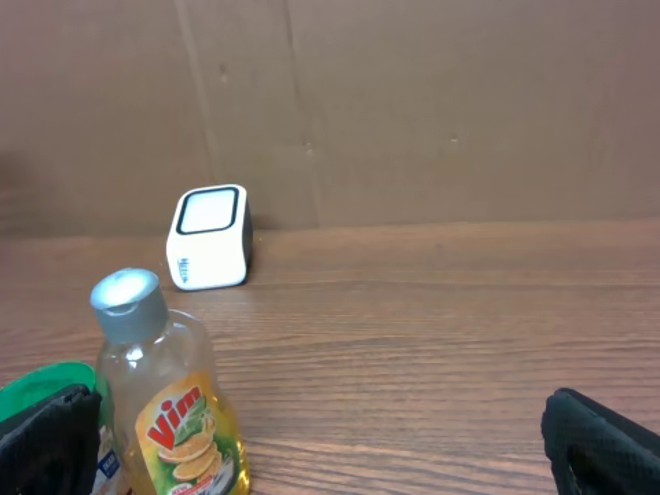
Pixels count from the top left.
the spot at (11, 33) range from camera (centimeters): 61.8
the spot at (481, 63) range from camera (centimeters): 51.7
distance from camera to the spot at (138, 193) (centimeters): 69.4
